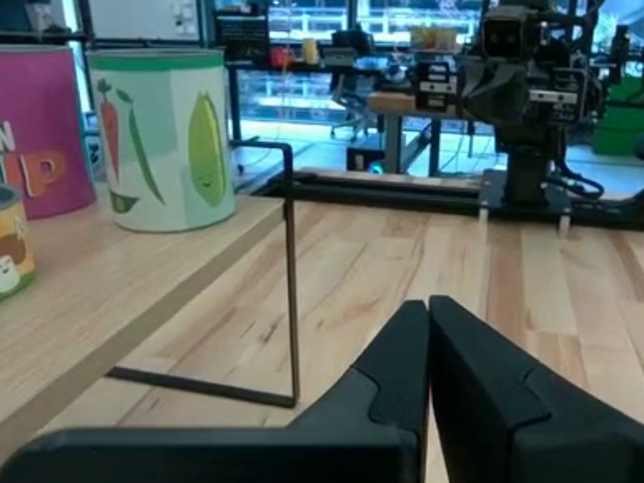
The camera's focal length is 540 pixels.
What's the distance between the point at (x=207, y=393) and the point at (x=400, y=237)?
[a] 21.3 centimeters
[b] 34.4 centimeters
b
How far is the point at (x=341, y=77) from me, looking through this camera?
[a] 459.4 centimeters
[b] 855.1 centimeters
a
Farther one, the point at (x=480, y=115) or the point at (x=282, y=64)?
[a] the point at (x=282, y=64)
[b] the point at (x=480, y=115)
a
Would the point at (x=363, y=184) be more than 200 centimeters from the camera in this shot?
[a] Yes
[b] No
b
Of the point at (x=207, y=393) and the point at (x=400, y=237), which sits deeper in the scene?
[a] the point at (x=207, y=393)
[b] the point at (x=400, y=237)
b
If I'm looking through this camera, how far away is the point at (x=460, y=224)?
[a] 70.4 centimeters
[b] 117.8 centimeters
[c] 42.0 centimeters
a
What's the distance between the point at (x=480, y=115) and the point at (x=460, y=224)?
[a] 31.5 centimeters
[b] 21.5 centimeters
b
